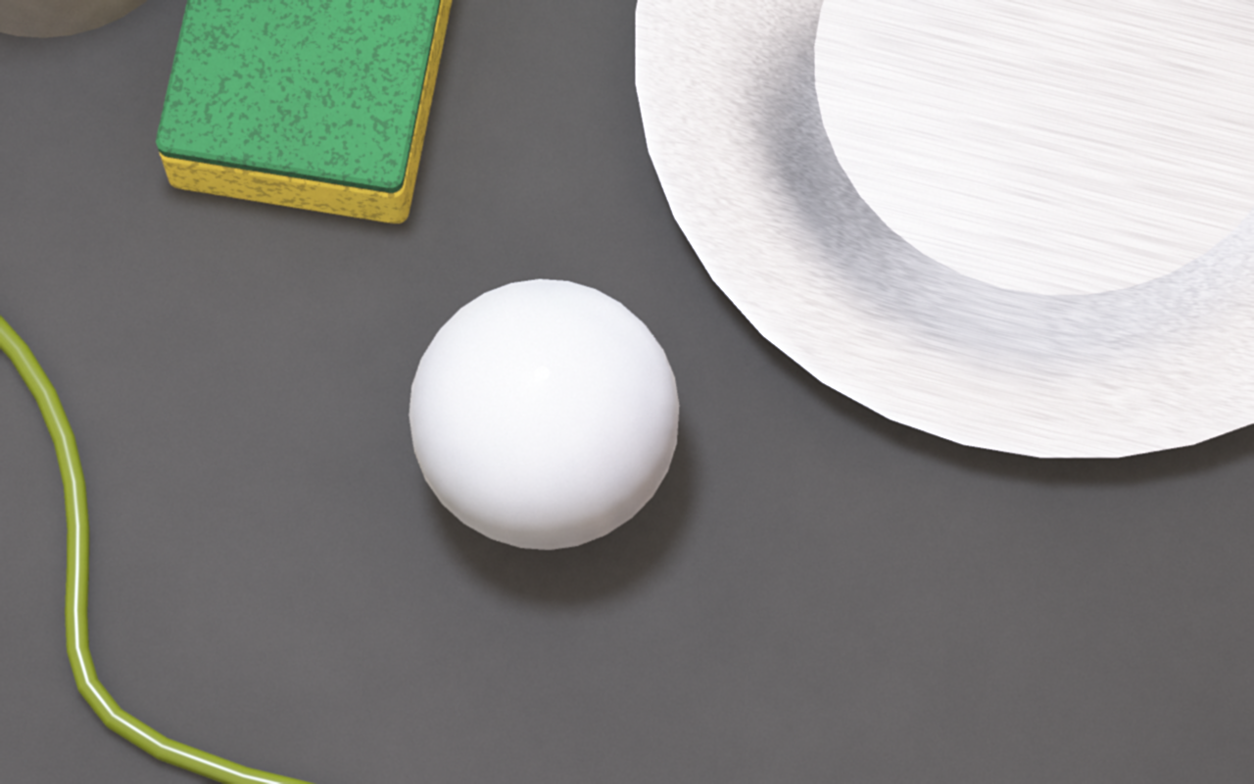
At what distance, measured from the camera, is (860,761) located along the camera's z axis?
87.3 centimetres

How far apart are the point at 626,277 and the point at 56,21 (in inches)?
6.51

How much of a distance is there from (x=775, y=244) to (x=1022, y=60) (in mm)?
87

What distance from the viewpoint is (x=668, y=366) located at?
0.861 m

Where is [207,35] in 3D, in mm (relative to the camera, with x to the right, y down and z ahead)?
(-108, -92, 900)

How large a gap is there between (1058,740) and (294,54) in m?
0.261

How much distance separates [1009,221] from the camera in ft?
2.991

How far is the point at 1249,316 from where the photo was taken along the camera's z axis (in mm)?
897

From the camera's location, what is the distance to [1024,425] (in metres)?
0.883

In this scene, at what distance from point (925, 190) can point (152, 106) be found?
0.673 ft

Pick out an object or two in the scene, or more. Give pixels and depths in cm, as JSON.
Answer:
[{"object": "ball", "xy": [544, 415], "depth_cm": 83.1}]

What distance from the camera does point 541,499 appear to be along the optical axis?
83.8 cm

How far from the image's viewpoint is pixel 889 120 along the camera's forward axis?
3.019 feet

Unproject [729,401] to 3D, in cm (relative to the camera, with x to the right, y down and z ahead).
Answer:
(2.6, 0.2, 90.1)

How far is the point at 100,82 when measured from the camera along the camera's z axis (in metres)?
0.927
